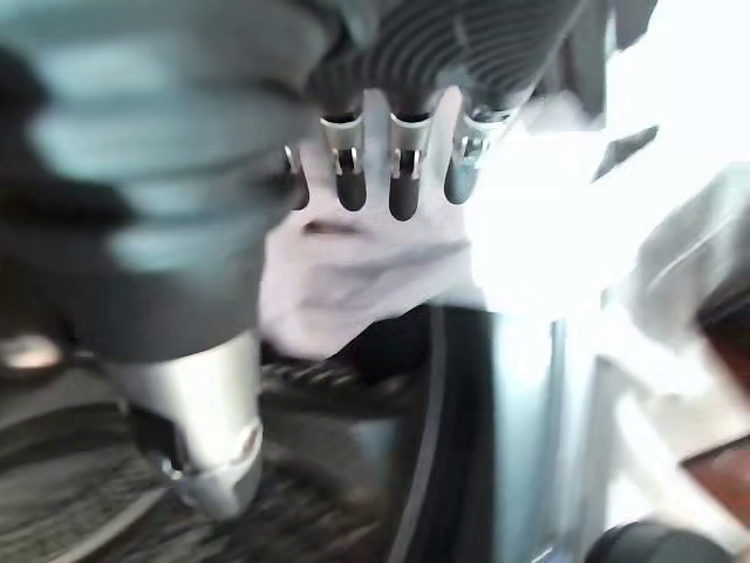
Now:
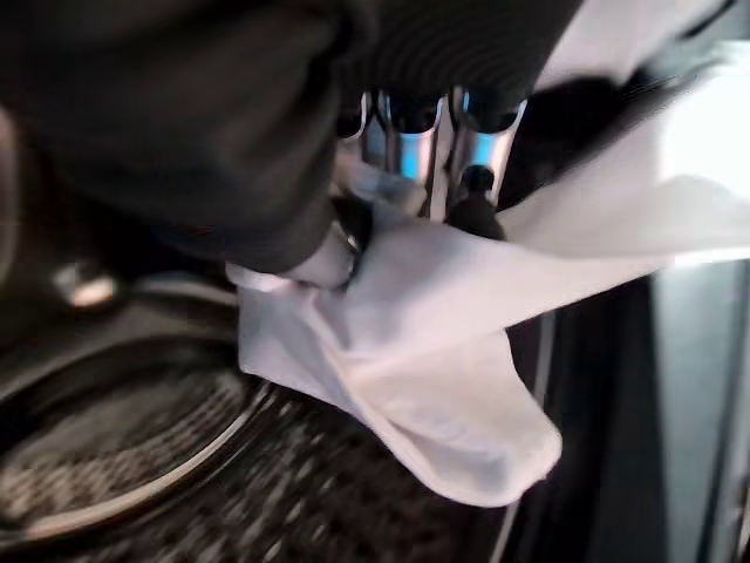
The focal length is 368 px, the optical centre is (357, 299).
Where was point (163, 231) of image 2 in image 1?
on the gripper
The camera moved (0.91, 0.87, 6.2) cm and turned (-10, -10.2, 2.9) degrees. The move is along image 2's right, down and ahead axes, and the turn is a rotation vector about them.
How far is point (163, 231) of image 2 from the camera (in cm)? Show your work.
Same point in image 1: it moves with the camera, so can't triangulate
Estimated depth ≈ 6.6 cm
